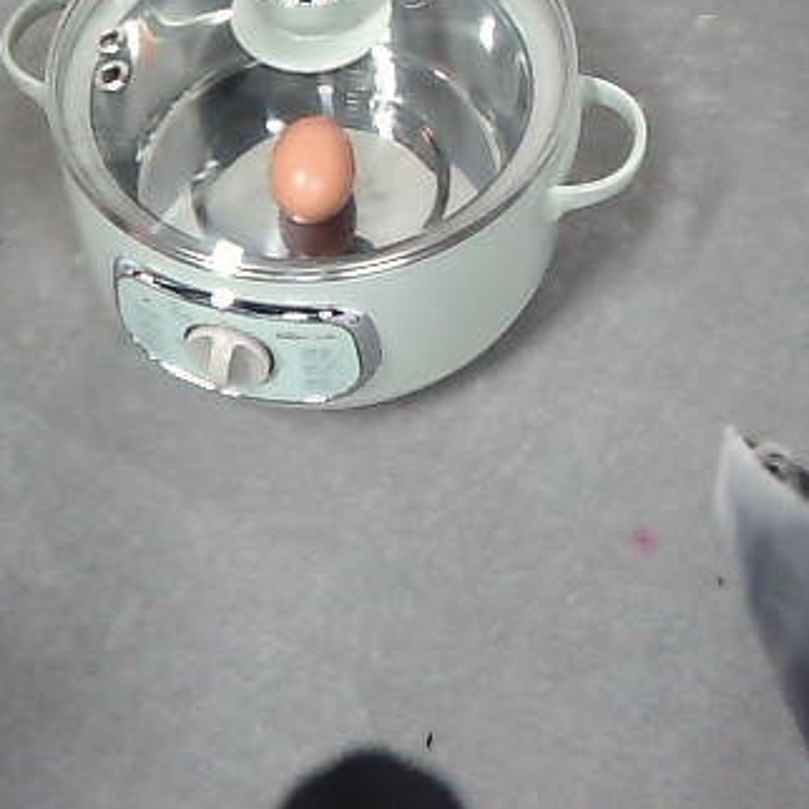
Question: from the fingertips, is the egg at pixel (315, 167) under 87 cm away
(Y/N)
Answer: Y

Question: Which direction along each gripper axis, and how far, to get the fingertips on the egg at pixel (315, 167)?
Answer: left 1.9 cm, down 8.8 cm, forward 40.3 cm

